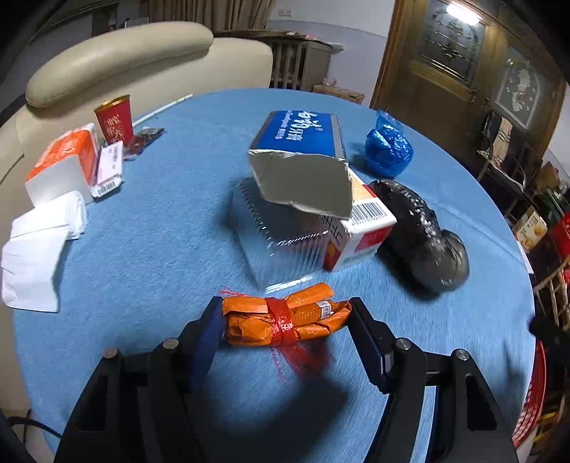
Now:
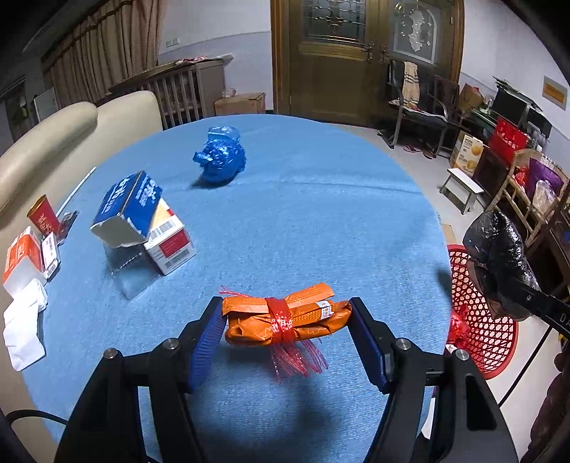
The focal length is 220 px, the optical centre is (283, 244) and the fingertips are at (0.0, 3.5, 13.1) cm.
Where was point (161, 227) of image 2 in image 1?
[365, 206]
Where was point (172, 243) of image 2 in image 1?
[374, 236]
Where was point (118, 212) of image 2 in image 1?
[330, 153]
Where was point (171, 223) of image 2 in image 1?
[379, 209]
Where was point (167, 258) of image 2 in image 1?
[354, 252]
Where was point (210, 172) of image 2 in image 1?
[381, 160]
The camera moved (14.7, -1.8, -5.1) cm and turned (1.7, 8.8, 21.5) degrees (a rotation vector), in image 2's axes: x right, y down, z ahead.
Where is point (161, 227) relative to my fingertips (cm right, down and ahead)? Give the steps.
Match in image 1: (365, 206)
Lens distortion: too large to triangulate
Depth ≈ 19.9 cm
Right of the camera ≈ -12.6 cm
Down from the camera ≈ -1.8 cm
Offset = (right, down, depth) - fingertips = (-12.6, -1.8, 19.9) - (0.0, 3.5, 13.1) = (-12.6, -5.3, 6.8) cm
Would the fingertips close on that exact spot? no
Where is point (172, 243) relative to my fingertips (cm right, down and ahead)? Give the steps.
Match in image 1: (374, 236)
Lens distortion: too large to triangulate
Depth ≈ 20.1 cm
Right of the camera ≈ -11.2 cm
Down from the camera ≈ -0.2 cm
Offset = (right, down, depth) - fingertips = (-11.2, -0.2, 20.1) - (0.0, 3.5, 13.1) = (-11.2, -3.7, 7.0) cm
Would the fingertips close on that exact spot? no
